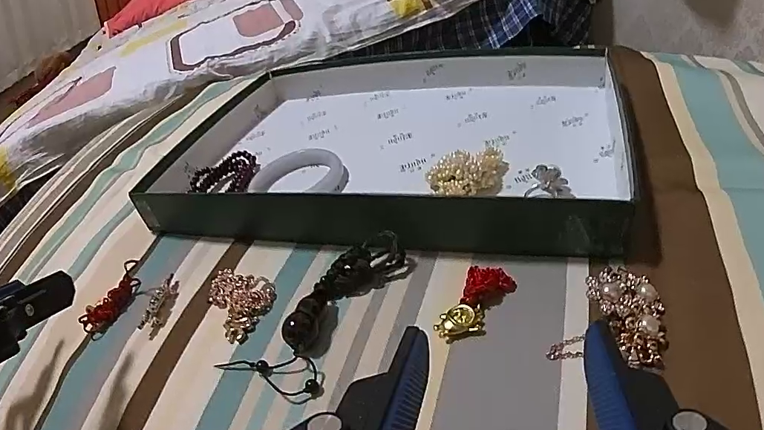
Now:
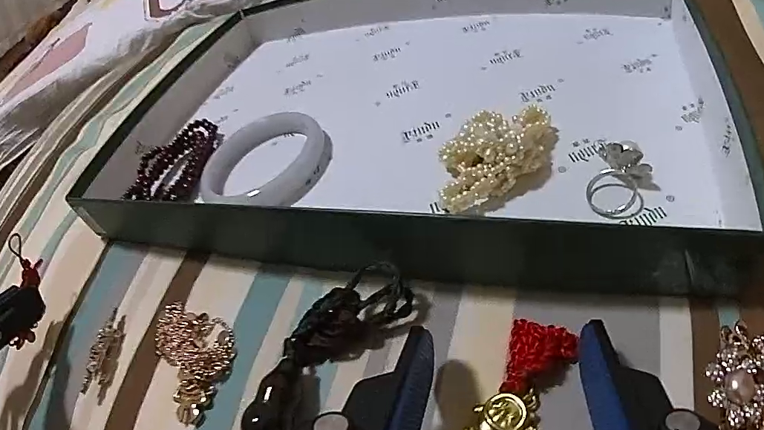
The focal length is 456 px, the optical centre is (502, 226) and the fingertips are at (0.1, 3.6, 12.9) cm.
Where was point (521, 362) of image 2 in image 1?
[473, 288]
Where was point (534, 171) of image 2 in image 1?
[489, 186]
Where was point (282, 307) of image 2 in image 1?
[313, 267]
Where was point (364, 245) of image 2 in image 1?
[375, 221]
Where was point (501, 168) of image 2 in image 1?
[466, 182]
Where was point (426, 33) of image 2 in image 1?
[418, 99]
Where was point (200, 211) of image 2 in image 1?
[254, 201]
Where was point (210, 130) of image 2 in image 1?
[250, 159]
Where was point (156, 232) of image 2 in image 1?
[209, 223]
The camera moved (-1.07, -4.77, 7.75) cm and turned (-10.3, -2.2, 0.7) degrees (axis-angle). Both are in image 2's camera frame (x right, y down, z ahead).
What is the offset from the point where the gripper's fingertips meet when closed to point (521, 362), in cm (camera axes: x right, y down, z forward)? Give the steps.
Match in image 1: (473, 288)
Lens distortion: small
Corrected for the turn = (473, 288) rotated by (10.3, 2.2, -0.7) degrees = (491, 206)
Parallax in y = 206 - 362 = -156 px
Pixels from centre = 206 - 226 = -20 px
Depth = (focal length * move down - pixels from centre * move ahead) / parallax = (456 * (-4.77) - (-20) * 7.75) / (-156) = (-2175.12 - (-155)) / (-156) = -2020.12 / (-156) = 12.9 cm
Right of the camera ~ 0.6 cm
Down from the camera ~ 4.0 cm
From the fingertips = (right, down, depth) - fingertips = (0.6, 4.0, 12.9) - (0.1, 3.6, 12.9) = (0.5, 0.4, 0.0) cm
Would the fingertips close on that exact spot? yes
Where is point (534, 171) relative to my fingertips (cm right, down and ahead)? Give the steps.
Match in image 1: (489, 186)
Lens distortion: small
Corrected for the turn = (489, 186) rotated by (10.3, 2.2, -0.7) degrees = (505, 101)
Parallax in y = 101 - 171 = -70 px
Pixels from centre = 101 - 226 = -125 px
Depth = (focal length * move down - pixels from centre * move ahead) / parallax = (456 * (-4.77) - (-125) * 7.75) / (-70) = (-2175.12 - (-968.75)) / (-70) = -1206.37 / (-70) = 17.2 cm
Right of the camera = (x - centre x) * depth / focal length = (534 - 502) * 17.2 / 456 = 1.2 cm
Down from the camera = (y - centre y) * depth / focal length = (171 - 226) * 17.2 / 456 = -2.1 cm
From the fingertips = (right, down, depth) - fingertips = (1.2, -2.1, 17.2) - (0.1, 3.6, 12.9) = (1.1, -5.7, 4.3) cm
Would the fingertips close on that exact spot? no
